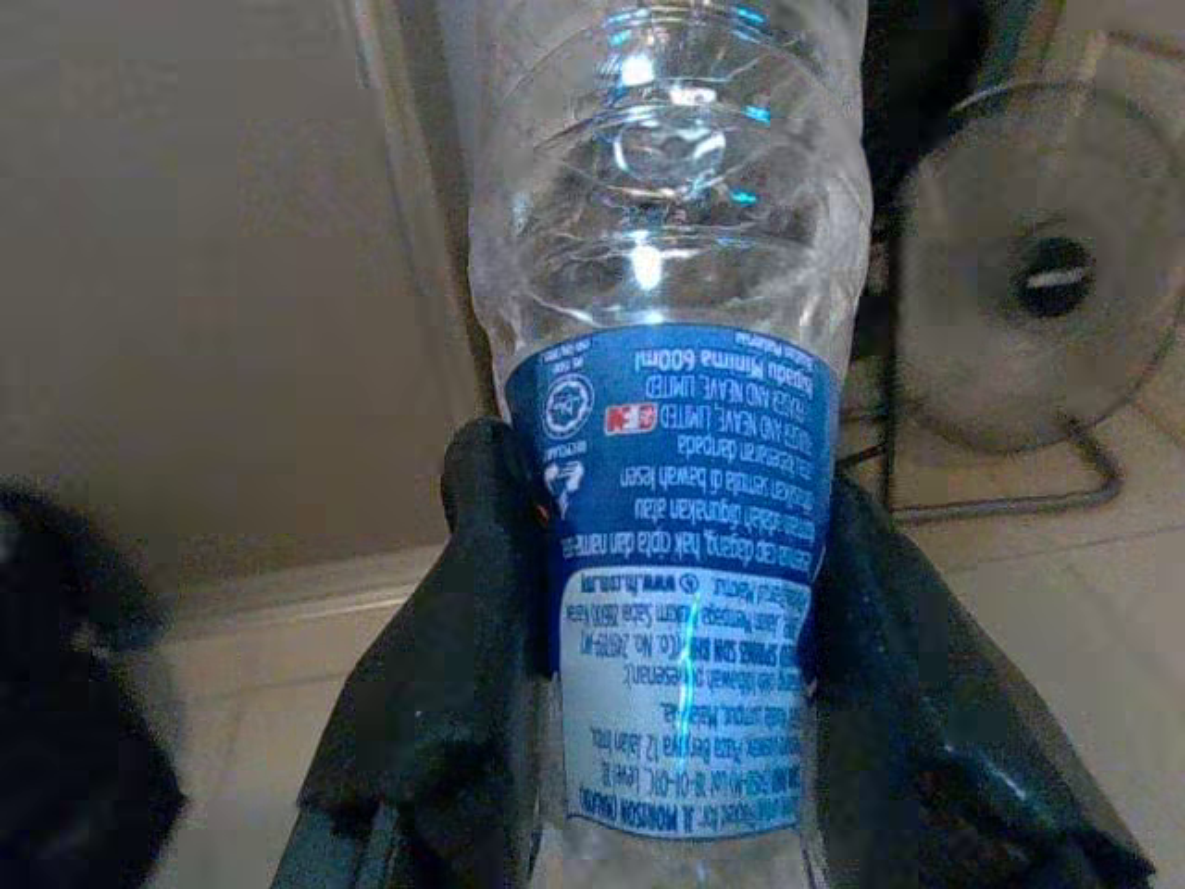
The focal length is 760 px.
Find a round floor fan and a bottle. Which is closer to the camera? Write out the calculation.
Round floor fan: pixel (1043, 245), depth ≈ 86.5 cm
Bottle: pixel (673, 199), depth ≈ 8.3 cm
Comparison: 8.3 < 86.5
Closer: bottle
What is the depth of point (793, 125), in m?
0.089
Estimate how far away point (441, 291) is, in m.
0.755
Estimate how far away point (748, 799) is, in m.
0.069
